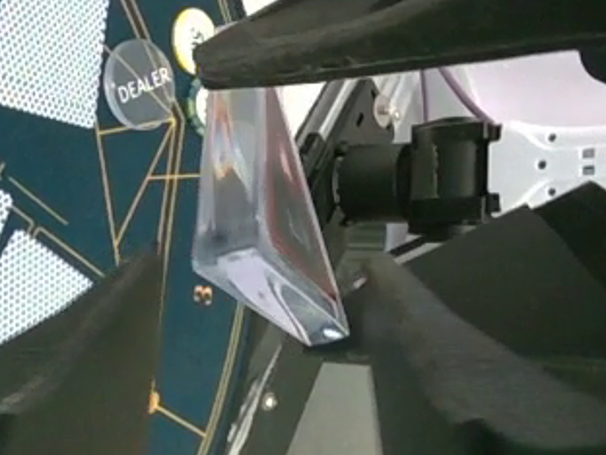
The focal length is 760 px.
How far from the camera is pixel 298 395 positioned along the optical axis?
1.871 feet

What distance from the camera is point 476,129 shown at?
50.8 cm

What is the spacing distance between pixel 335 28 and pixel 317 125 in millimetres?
475

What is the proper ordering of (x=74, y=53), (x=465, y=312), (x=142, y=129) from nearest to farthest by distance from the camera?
(x=465, y=312), (x=74, y=53), (x=142, y=129)

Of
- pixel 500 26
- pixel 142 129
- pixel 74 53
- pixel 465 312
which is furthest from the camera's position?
pixel 142 129

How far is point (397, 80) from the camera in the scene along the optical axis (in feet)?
2.301

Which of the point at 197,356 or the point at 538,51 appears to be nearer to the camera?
the point at 538,51

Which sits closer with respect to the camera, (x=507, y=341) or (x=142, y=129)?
(x=507, y=341)

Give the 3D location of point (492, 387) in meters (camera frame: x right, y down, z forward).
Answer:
(0.020, 0.017, 0.083)

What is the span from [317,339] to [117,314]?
0.225ft

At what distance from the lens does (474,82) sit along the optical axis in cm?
86.5

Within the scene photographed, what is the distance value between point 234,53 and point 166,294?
32.9 cm

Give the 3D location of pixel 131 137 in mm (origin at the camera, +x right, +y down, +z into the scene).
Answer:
(-95, -50, 418)

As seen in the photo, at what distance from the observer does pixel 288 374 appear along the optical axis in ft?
1.834

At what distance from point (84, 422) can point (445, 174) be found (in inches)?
17.60

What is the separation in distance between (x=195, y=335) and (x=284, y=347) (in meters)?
0.100

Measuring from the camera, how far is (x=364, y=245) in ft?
2.021

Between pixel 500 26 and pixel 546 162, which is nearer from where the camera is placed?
pixel 500 26

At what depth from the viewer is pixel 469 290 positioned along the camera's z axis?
0.531ft

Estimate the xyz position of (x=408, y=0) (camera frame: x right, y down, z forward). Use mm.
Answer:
(16, -34, 113)

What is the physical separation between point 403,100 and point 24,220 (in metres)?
0.436

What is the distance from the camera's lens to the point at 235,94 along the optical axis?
0.135 metres

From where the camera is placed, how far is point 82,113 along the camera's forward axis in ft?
1.270
